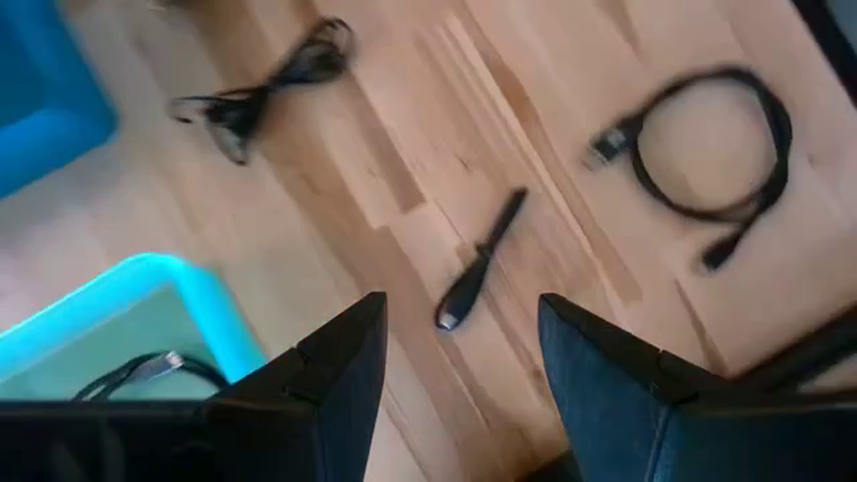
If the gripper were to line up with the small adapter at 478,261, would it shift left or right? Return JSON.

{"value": "right"}

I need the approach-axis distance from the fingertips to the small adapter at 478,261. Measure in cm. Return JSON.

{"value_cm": 19.1}

